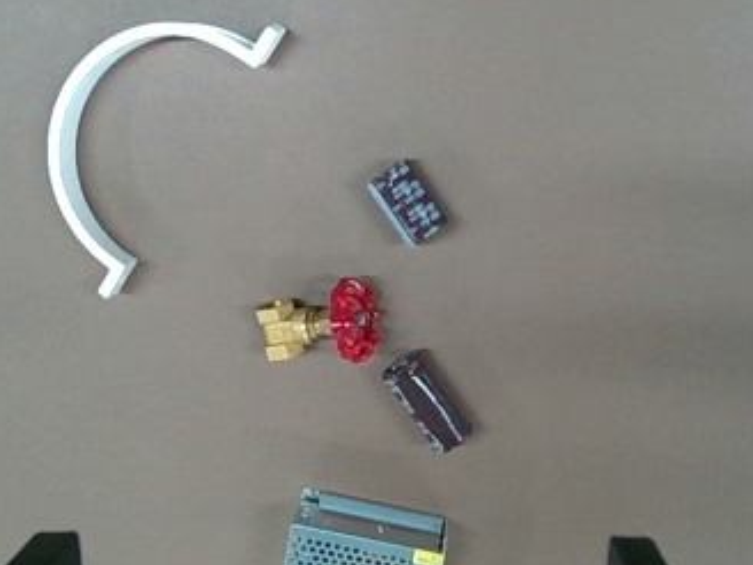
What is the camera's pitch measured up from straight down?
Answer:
14°.
